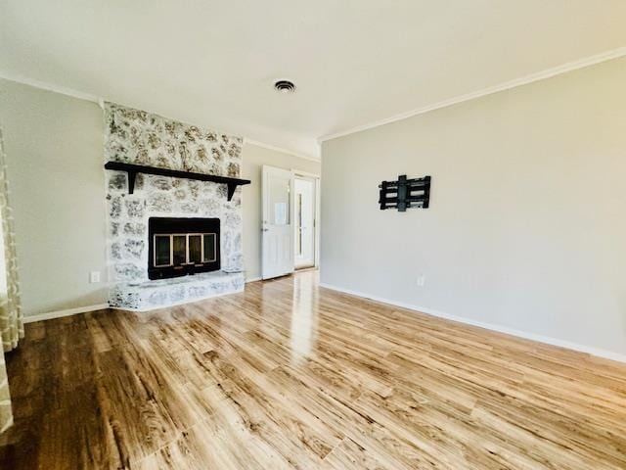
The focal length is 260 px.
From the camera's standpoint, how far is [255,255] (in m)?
4.66

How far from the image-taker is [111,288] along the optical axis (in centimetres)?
315

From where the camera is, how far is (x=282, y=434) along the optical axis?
134 cm

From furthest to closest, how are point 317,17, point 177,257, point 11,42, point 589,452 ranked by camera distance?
point 177,257
point 11,42
point 317,17
point 589,452

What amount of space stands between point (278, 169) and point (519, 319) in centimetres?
405

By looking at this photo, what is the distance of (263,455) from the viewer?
121 centimetres

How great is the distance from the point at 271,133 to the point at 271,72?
1.71m

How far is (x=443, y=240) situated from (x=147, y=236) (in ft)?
12.2

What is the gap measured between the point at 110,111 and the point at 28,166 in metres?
1.01

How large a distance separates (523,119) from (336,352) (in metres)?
2.76

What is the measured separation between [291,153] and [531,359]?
4560 mm

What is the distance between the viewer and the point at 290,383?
5.74ft

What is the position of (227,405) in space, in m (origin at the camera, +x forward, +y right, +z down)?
(1.53, -0.50, 1.00)

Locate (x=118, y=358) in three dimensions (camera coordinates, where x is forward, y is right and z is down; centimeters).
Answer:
(202, -150, 96)

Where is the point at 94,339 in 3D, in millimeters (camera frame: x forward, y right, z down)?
(2336, -1962, 935)

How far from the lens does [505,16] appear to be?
5.63 ft

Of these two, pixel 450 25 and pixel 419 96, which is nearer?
pixel 450 25

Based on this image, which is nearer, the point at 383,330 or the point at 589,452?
the point at 589,452

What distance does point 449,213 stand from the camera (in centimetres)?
296

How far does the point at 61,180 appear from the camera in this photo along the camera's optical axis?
2.82m

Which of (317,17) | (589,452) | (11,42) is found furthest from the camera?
(11,42)

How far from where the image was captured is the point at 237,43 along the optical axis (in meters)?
2.03

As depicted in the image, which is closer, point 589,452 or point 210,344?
point 589,452
